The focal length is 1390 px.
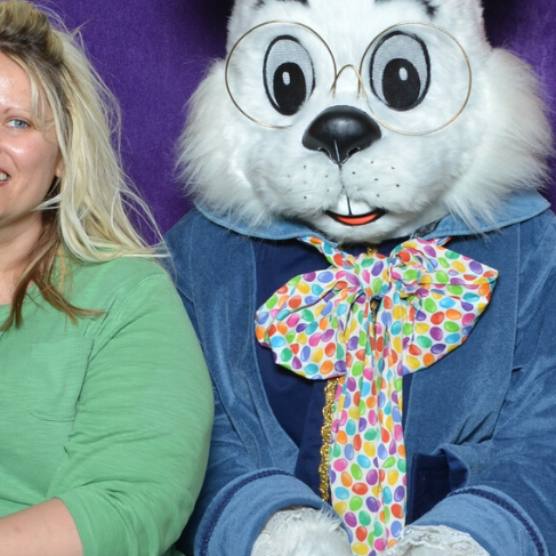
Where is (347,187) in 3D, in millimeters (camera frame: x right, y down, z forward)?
(79, -103, 1616)

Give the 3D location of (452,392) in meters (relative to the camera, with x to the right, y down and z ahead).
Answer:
(0.21, 0.14, 1.67)

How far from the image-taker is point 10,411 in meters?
1.55

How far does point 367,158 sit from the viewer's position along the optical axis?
1602 mm

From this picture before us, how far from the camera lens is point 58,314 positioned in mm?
1607

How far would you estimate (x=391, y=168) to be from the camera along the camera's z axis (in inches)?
63.1

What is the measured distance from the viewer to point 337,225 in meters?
1.67

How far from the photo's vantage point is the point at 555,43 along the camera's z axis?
1.95 meters

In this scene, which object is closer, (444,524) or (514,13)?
(444,524)

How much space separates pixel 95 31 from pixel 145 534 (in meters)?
0.84

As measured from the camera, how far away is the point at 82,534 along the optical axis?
1.40 meters

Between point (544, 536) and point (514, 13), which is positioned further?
point (514, 13)

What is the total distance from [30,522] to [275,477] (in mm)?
323

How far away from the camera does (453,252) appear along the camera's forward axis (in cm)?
168

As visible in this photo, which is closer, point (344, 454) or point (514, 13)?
point (344, 454)

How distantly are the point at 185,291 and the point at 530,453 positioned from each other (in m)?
0.48

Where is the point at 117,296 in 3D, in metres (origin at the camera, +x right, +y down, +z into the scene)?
(-0.19, 0.02, 1.61)

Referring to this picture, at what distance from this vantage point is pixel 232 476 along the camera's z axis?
1.63 meters

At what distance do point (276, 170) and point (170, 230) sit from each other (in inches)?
11.3

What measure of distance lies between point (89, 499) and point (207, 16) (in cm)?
84

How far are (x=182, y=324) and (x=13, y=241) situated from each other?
248 millimetres
